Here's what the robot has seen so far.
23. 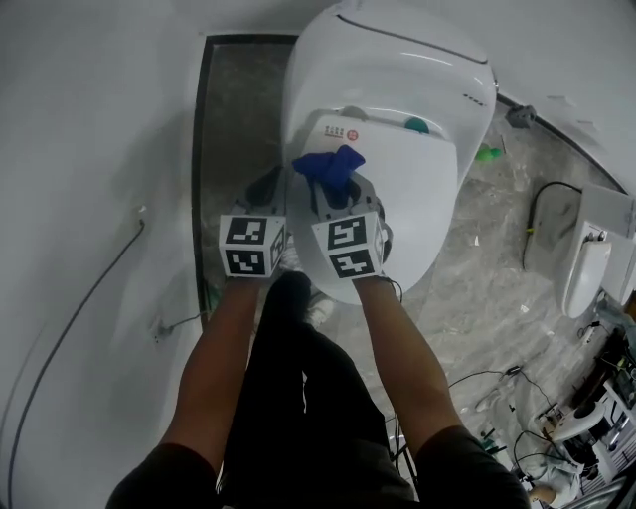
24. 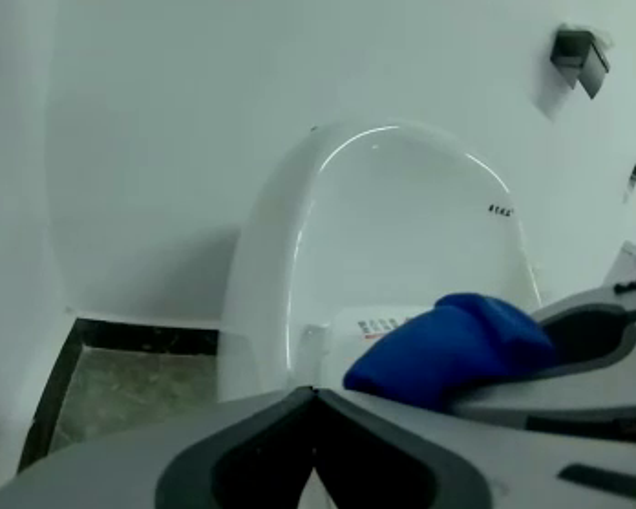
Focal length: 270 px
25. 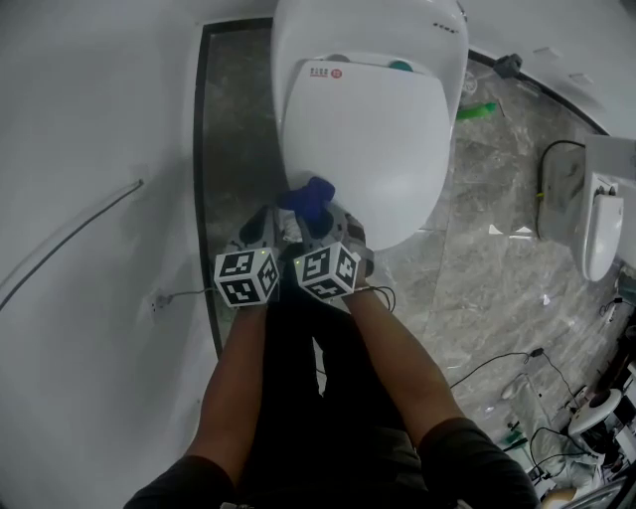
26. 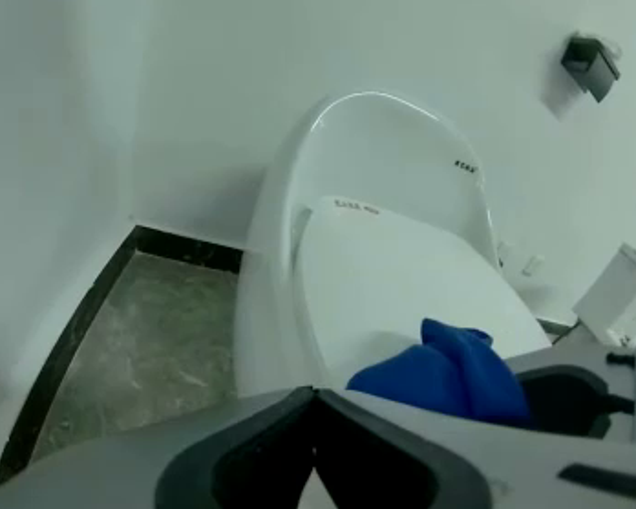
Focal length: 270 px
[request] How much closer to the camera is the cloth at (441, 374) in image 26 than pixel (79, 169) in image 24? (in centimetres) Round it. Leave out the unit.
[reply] 26
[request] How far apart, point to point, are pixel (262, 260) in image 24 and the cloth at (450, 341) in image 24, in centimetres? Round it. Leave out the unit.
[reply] 15
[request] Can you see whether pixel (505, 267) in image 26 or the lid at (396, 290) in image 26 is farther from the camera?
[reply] pixel (505, 267) in image 26
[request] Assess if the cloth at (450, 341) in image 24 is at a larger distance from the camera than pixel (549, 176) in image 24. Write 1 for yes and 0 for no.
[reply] 0
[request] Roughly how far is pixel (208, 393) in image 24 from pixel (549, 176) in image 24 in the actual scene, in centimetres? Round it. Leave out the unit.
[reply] 117
